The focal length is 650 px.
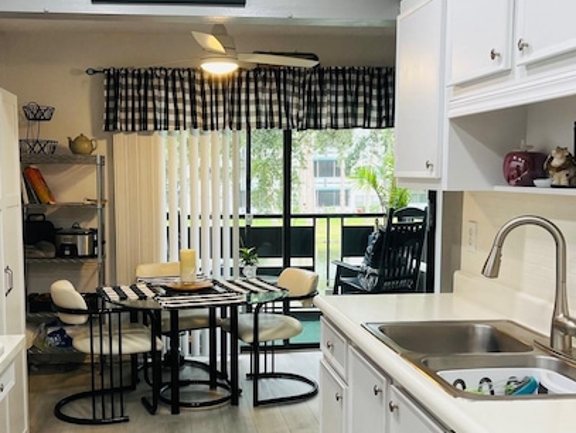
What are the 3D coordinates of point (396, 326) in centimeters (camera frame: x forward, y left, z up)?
(235, -38, -39)

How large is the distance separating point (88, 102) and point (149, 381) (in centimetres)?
219

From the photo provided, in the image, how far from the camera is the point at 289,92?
518 cm

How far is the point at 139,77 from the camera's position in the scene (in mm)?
4939

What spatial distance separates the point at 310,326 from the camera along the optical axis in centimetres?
593

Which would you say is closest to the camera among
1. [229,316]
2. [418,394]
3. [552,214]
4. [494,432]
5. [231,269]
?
[494,432]

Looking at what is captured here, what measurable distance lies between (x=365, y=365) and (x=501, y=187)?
780 mm

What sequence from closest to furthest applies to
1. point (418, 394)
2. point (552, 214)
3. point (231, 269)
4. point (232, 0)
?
point (418, 394) < point (552, 214) < point (232, 0) < point (231, 269)

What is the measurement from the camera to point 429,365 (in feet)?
6.49

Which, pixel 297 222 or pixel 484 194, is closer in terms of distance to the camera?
pixel 484 194

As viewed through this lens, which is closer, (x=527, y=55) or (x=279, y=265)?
(x=527, y=55)

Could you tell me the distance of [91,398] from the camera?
416 centimetres

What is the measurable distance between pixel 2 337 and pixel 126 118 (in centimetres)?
249

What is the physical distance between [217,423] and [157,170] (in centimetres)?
204

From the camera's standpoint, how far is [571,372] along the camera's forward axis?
6.17 ft

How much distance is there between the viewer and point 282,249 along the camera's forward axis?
5531 millimetres

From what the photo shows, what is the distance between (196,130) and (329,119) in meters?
1.07

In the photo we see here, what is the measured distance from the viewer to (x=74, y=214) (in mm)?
4941

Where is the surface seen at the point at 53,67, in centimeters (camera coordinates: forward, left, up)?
(494, 182, 116)

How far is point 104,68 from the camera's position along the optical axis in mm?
4979

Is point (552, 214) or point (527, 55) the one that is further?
point (552, 214)

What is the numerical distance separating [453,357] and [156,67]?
3534mm

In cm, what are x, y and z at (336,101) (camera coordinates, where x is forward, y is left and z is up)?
(525, -37, 91)
